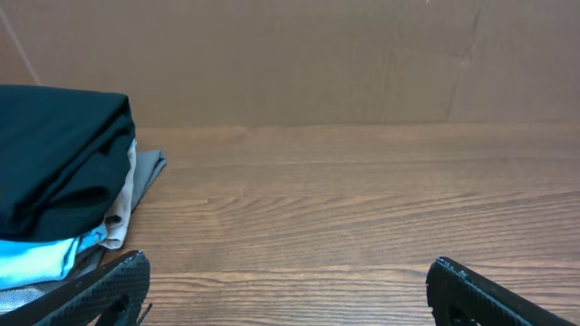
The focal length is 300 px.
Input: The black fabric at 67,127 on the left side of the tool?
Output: yes
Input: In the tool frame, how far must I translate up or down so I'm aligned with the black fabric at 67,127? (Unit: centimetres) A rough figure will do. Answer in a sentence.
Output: The gripper's vertical error to the black fabric at 67,127, expressed in its own frame, is 3 centimeters down.
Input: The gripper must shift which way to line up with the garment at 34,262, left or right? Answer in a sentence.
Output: From the hand's current position, the garment at 34,262 is to the left.
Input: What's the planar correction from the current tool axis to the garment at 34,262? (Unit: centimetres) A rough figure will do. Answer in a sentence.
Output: To center the garment at 34,262 on the tool axis, the gripper moves 22 centimeters left and 11 centimeters down.
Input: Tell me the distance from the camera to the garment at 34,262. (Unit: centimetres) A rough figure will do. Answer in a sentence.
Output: The scene depth at the garment at 34,262 is 25 centimeters.
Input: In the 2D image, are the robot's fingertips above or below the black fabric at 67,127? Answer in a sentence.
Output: The robot's fingertips appear below the black fabric at 67,127 in the 2D image.
